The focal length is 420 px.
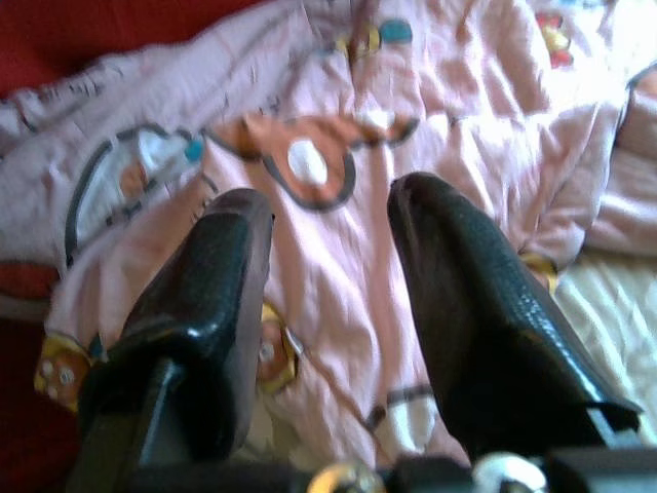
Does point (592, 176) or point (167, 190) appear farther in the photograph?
point (167, 190)

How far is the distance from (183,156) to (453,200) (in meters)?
0.40

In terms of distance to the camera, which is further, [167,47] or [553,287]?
[167,47]

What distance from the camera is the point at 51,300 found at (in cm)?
39.6

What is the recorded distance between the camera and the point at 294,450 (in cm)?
33.1

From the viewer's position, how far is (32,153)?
15.32 inches

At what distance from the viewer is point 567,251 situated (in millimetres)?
353

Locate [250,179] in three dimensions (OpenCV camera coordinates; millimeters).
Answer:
(-60, -52, 339)

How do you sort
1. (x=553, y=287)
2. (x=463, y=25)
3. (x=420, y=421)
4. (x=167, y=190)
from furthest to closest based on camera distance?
(x=463, y=25) → (x=167, y=190) → (x=553, y=287) → (x=420, y=421)

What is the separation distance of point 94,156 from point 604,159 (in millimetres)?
469

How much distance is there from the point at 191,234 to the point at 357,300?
26.7 centimetres

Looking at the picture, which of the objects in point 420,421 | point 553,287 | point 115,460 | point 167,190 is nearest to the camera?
point 115,460

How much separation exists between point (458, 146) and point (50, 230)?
1.266ft

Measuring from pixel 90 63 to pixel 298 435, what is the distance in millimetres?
447

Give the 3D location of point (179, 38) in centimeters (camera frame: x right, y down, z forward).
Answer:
(-18.6, -26.2, 52.6)

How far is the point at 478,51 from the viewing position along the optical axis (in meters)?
0.55

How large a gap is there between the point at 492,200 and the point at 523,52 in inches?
11.68

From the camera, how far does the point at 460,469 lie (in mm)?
50

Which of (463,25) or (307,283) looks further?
(463,25)

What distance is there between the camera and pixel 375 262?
34.3cm

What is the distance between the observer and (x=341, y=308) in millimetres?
321

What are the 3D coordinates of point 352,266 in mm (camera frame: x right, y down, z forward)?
(23, 20, 339)

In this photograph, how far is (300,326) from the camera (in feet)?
1.04
